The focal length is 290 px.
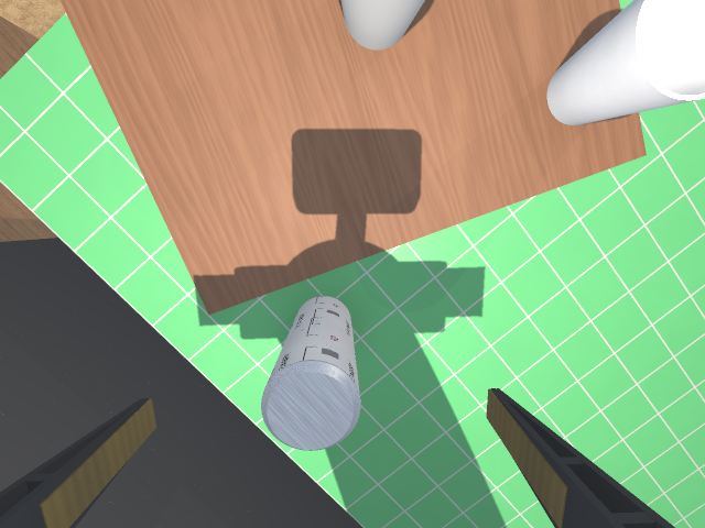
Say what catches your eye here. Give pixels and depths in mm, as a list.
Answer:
- can (314, 380): 149 mm
- cup (621, 68): 184 mm

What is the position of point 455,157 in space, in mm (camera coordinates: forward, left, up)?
(264, -93, 96)

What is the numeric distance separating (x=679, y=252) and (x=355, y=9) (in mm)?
371

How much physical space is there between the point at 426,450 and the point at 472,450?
49 millimetres

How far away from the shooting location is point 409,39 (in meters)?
0.25

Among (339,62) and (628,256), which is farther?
(628,256)

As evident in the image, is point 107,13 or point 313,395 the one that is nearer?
point 313,395

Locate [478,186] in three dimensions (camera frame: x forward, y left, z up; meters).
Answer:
(0.269, -0.116, 0.072)

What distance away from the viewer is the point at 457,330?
292mm

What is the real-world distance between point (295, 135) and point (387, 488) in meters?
0.37

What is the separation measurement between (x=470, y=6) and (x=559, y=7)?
76 millimetres

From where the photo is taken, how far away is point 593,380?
0.31 metres

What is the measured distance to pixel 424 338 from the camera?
11.48 inches

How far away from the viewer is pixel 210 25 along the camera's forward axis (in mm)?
238

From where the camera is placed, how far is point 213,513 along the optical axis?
0.38 meters

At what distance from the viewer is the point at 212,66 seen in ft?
0.80

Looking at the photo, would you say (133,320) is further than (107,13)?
Yes

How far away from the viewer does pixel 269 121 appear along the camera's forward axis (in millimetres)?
252
